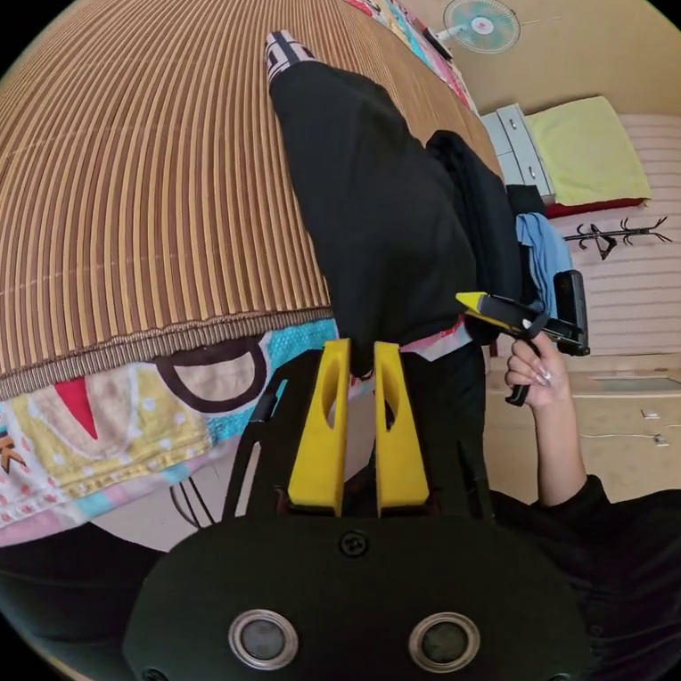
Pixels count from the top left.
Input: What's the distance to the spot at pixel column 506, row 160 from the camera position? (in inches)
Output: Roughly 54.2 inches from the viewpoint.
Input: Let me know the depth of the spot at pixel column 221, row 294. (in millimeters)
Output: That's 144 millimeters.
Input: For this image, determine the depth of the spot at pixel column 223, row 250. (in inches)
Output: Its depth is about 5.6 inches.
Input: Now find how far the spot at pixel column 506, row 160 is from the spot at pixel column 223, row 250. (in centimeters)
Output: The distance is about 226.4 centimeters.
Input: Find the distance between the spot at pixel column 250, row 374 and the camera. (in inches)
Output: The camera is 6.6 inches from the spot at pixel column 250, row 374.
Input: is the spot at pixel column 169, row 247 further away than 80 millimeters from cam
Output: yes
